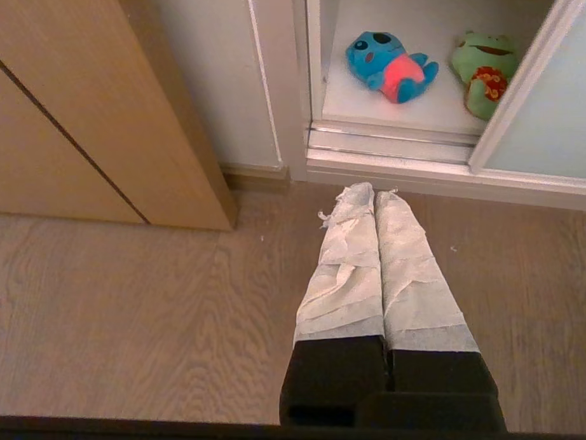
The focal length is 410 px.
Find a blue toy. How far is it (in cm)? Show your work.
Pixel: (390, 68)
Edges: (352, 44), (426, 88)
Span in the image = √((426 - 352)² + (88 - 44)²) = 86 px
Actual span ≈ 16.8 cm
Distance from the camera = focal length · actual span / span in the image = 410 · 16.8 / 86 = 80.1 cm
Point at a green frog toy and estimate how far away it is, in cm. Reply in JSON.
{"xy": [484, 71], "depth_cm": 78.5}
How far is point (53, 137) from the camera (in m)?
0.518
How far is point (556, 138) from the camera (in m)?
0.674
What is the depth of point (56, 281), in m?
0.755
